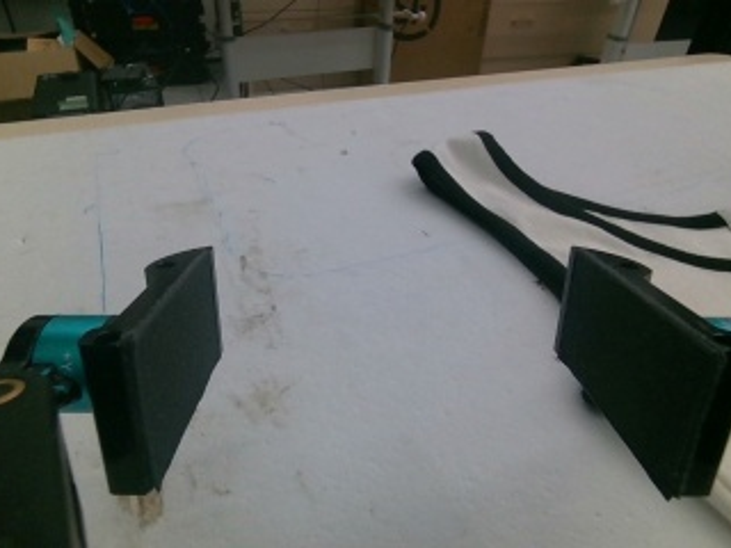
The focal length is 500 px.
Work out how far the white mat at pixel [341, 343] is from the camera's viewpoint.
~181 mm.
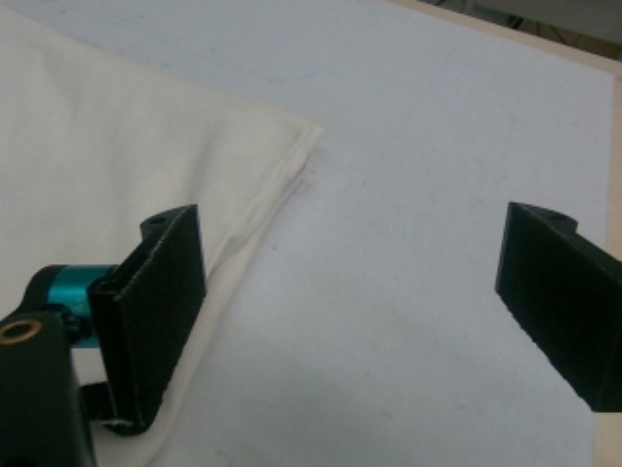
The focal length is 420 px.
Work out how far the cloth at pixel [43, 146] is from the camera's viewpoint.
~211 mm.
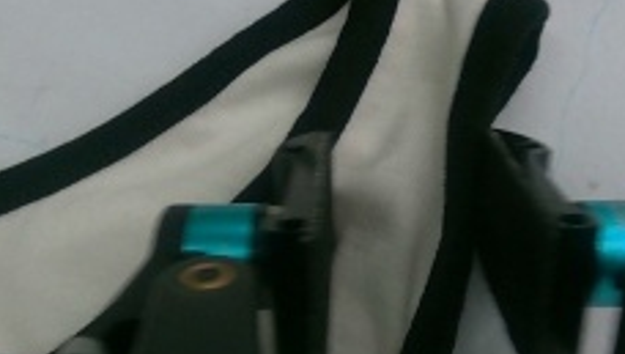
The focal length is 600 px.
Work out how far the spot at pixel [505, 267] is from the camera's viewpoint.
~85 mm.
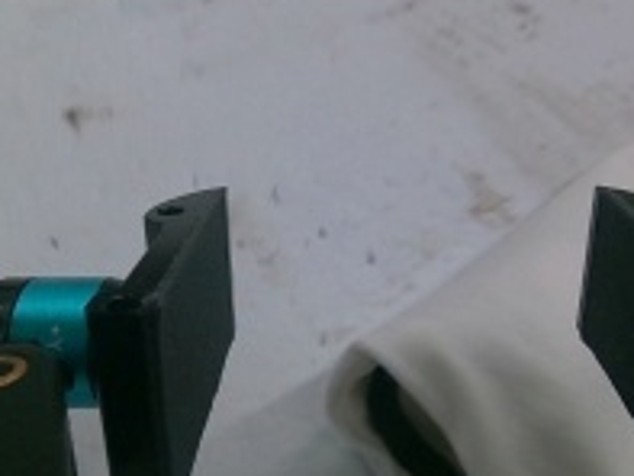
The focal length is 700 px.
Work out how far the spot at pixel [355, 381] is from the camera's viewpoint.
~143 mm.
